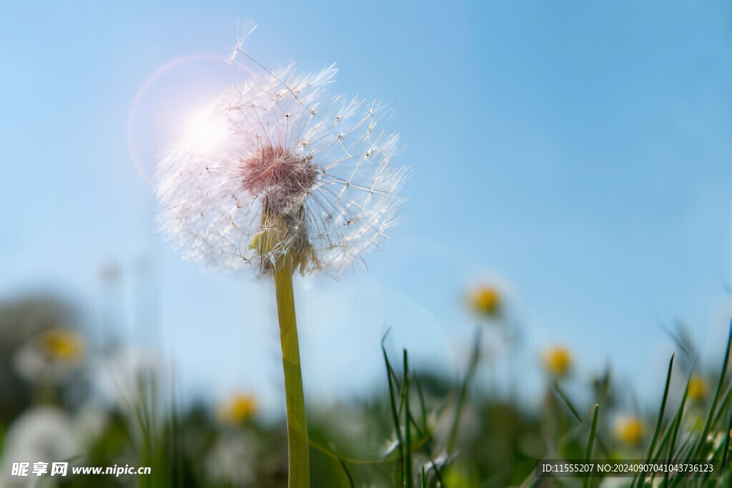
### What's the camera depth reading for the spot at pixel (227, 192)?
26.4 cm

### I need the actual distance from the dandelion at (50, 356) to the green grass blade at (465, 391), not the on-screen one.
19.7 cm

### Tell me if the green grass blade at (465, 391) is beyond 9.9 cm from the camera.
yes

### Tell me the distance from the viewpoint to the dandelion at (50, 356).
33.9 cm

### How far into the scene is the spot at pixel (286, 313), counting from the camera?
21.6 cm

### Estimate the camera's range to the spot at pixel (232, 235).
26.5 cm

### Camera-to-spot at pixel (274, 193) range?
24.7 cm

